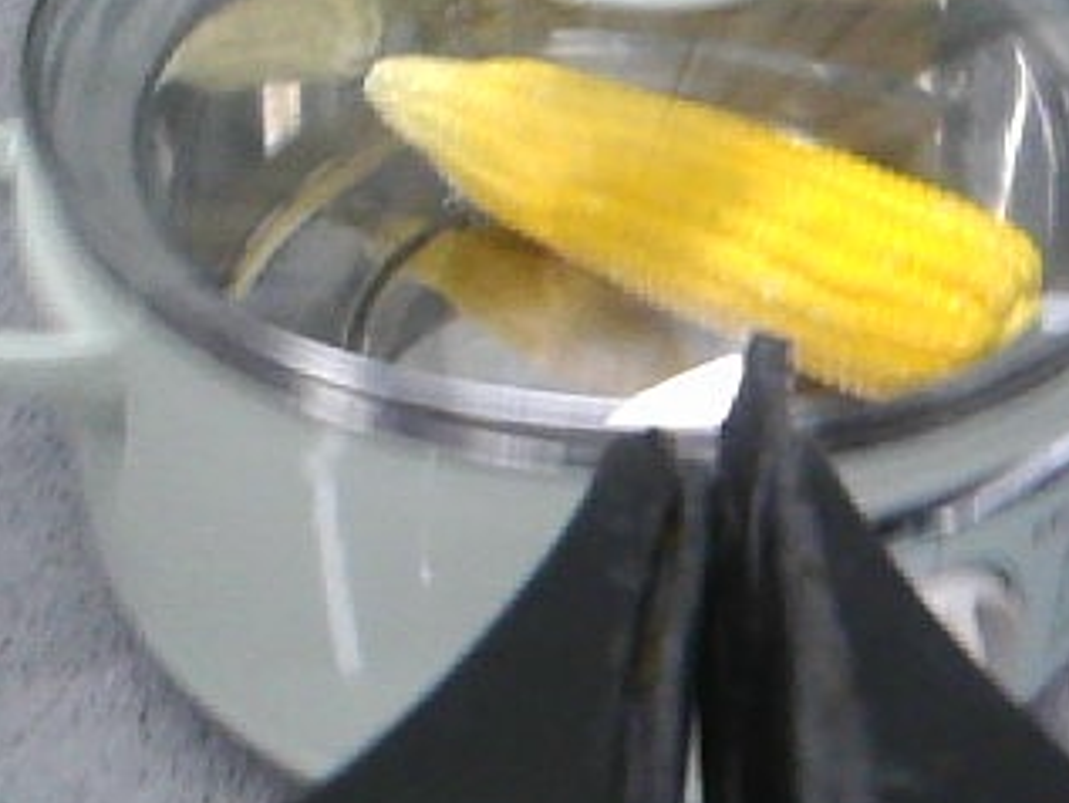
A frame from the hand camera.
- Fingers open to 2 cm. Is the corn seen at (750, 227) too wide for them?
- yes
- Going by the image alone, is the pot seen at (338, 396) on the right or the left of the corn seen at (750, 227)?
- left
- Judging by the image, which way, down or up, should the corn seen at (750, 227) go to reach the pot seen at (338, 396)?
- down
